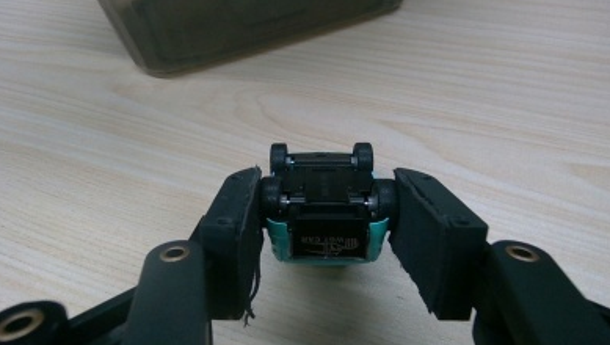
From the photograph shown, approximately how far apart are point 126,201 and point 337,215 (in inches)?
4.48

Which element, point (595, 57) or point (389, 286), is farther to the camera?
point (595, 57)

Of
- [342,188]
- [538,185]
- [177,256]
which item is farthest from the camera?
[538,185]

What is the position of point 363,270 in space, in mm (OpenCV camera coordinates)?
(22, 37, 130)

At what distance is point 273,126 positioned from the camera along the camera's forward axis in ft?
0.59

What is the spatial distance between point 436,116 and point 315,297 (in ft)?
0.38

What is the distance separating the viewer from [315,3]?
213 millimetres

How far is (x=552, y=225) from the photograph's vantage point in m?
0.14

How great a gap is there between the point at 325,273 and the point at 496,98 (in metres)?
0.14

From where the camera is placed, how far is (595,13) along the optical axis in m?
0.24

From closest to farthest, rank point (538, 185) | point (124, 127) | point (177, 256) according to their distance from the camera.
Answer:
point (177, 256) < point (538, 185) < point (124, 127)

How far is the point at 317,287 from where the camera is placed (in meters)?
0.13

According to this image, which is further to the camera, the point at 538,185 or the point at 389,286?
the point at 538,185

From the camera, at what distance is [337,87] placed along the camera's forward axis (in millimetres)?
198

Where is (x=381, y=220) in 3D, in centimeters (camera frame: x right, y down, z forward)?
(1.9, 1.2, 8.4)

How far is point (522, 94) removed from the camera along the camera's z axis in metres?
0.19

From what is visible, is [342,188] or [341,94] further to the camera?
[341,94]

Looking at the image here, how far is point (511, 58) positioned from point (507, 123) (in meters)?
0.06

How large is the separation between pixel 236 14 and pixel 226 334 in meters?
0.17

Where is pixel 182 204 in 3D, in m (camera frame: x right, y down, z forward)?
(-0.054, 0.014, 0.150)

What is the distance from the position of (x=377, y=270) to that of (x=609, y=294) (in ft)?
0.27

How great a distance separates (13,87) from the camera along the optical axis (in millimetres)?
204

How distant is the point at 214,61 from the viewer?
0.21 metres
